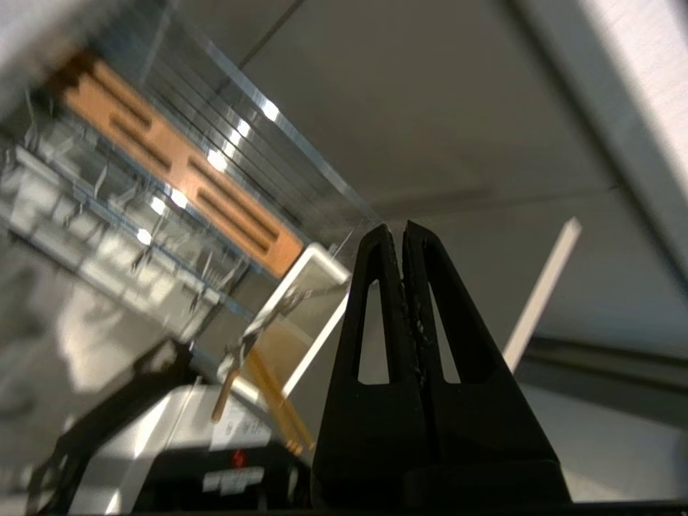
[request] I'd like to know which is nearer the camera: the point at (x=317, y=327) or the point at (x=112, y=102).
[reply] the point at (x=112, y=102)
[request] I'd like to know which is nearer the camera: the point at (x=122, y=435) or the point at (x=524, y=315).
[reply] the point at (x=524, y=315)
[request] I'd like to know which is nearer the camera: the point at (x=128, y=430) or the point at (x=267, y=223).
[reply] the point at (x=267, y=223)
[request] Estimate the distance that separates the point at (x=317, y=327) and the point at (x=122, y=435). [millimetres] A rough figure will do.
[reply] around 425 millimeters
